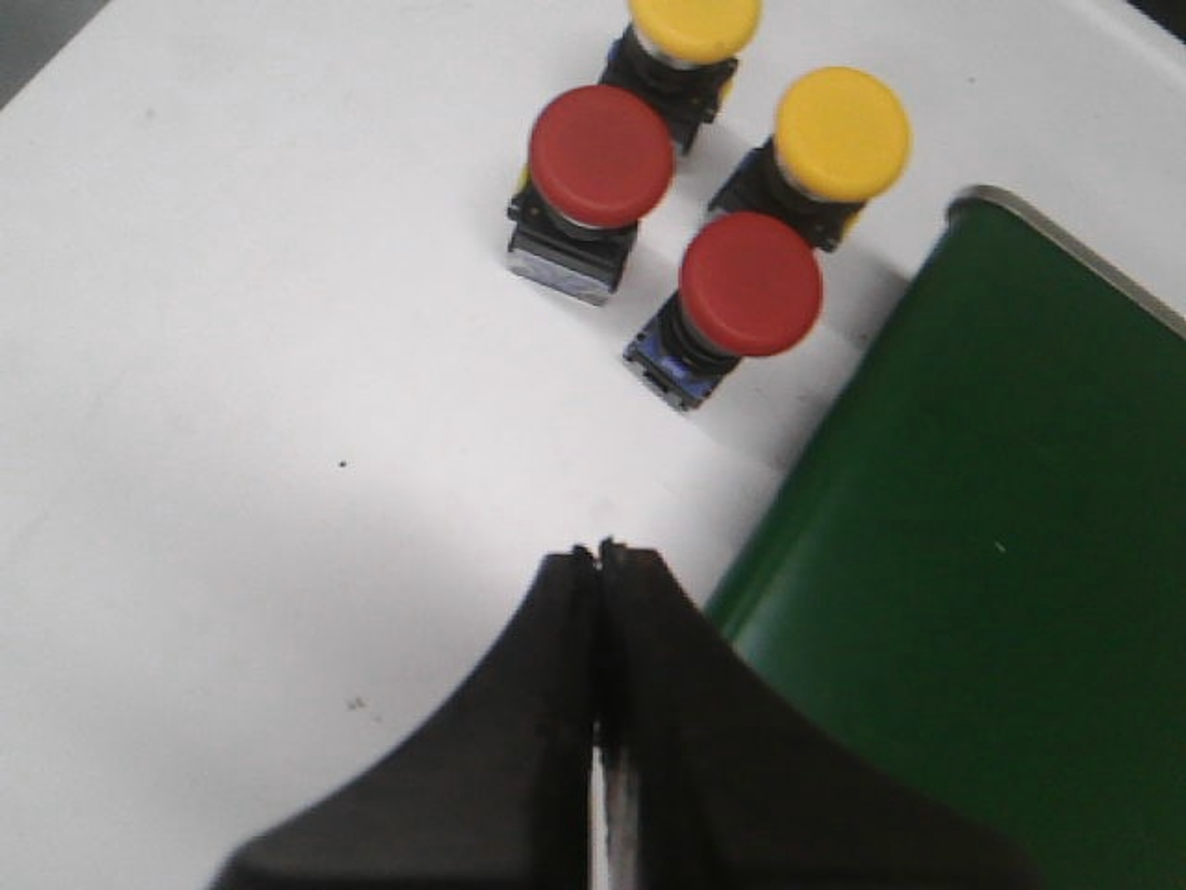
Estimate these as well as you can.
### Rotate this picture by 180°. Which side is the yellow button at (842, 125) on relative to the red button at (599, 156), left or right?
Left

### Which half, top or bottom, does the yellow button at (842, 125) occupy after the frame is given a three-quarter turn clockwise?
Top

